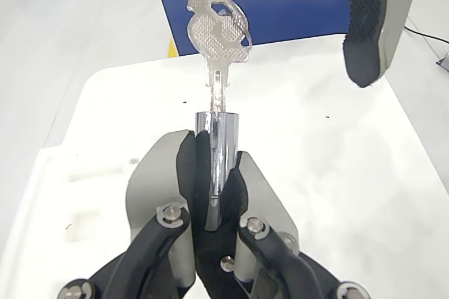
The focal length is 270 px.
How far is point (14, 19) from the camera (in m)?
2.258
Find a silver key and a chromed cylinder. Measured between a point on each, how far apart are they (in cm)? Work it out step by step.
Silver key: at (216, 35), depth ~ 11.4 cm
Chromed cylinder: at (221, 126), depth ~ 11.3 cm
Gap across the image ~ 3.9 cm
Depth gap = 11.4 - 11.3 = 0.1 cm
Total distance = sqrt(gap across the image**2 + depth gap**2) = sqrt(3.9**2 + 0.1**2) = 3.9 cm
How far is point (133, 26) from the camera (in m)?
1.851
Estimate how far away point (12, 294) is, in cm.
31.9
